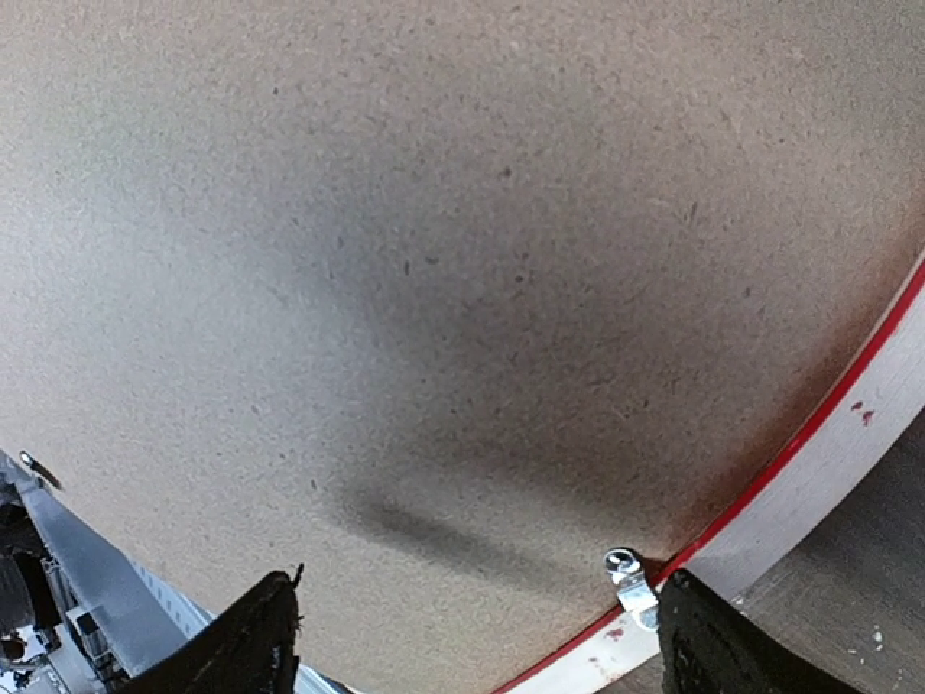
1. Where is the small metal fitting at (638, 599) vertically relative to where my hand is pointing, in the wrist camera image? Tell me briefly.
Moving 0.006 m down aligns it.
2. Which way is the small metal fitting at (638, 599) from the fingertips, left or right, and how far? Tell me briefly.
From here, 0.037 m right.
3. What's the camera's distance to the small metal fitting at (638, 599)? Tell me briefly.
0.098 m from the camera.
